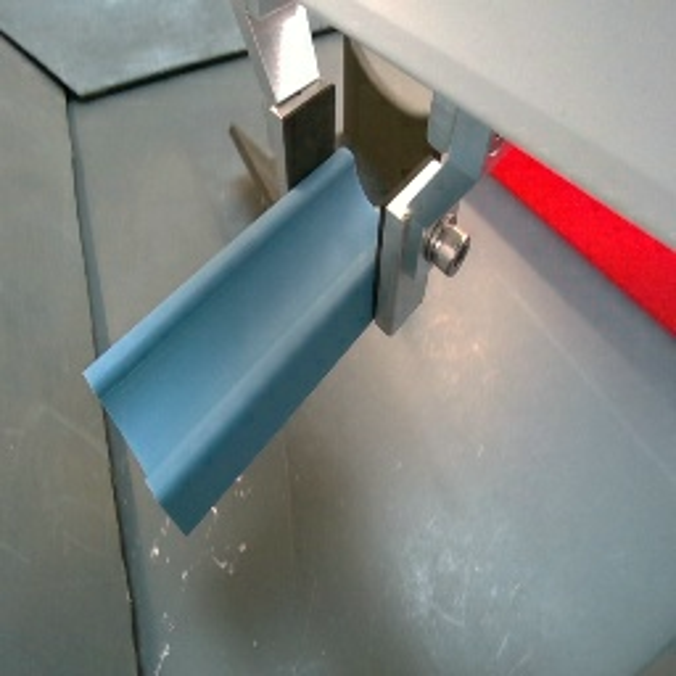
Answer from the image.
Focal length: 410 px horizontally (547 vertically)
Pixel 188,613 and the board at 587,225: distance?
0.292 meters.
How far off is pixel 202,576 from whoever took this picture?
0.185 meters.
From this vantage point, how far off is the board at 587,225?
0.273 meters.
How far is pixel 376,452 from pixel 202,576?
0.094 meters.
Is it pixel 312,194 or pixel 606,495 that's closer to the camera?
Pixel 312,194.
is pixel 376,452 more distant from the lens than pixel 188,613
Yes.
